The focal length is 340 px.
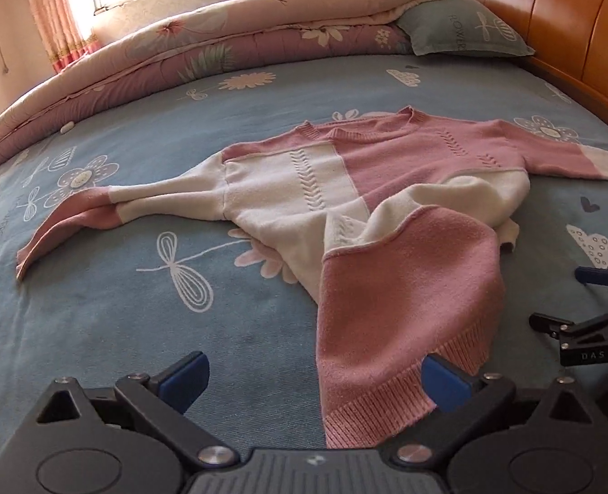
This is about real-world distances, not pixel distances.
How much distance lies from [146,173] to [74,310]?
0.883 ft

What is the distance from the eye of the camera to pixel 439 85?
2.264 ft

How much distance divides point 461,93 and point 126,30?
2.324m

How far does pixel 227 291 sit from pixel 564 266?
0.381 m

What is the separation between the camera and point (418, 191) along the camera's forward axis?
313 millimetres

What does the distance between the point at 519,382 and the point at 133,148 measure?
0.715 m

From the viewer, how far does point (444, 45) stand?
78.9 centimetres

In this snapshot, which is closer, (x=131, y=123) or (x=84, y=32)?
(x=131, y=123)

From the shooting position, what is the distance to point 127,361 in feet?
0.926

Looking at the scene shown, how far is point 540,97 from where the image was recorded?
2.181ft

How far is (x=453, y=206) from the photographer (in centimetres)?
30.6

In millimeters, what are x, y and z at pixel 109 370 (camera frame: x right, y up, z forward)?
(-192, -116, 276)

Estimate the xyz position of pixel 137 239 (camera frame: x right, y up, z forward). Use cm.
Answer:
(-21.5, 1.3, 39.9)

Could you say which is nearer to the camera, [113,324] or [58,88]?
[113,324]

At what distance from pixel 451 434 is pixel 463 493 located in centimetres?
2.1

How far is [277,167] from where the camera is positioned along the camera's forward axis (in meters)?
0.471

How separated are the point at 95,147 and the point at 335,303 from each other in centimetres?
69.6

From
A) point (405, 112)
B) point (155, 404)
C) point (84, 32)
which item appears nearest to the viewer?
point (155, 404)

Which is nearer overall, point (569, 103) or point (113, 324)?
point (113, 324)

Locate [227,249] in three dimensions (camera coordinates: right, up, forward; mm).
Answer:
(-86, -2, 370)

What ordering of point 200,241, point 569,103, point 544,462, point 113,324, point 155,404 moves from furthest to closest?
point 569,103
point 200,241
point 113,324
point 155,404
point 544,462

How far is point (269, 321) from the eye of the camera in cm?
30.2

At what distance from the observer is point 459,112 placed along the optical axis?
0.580 meters
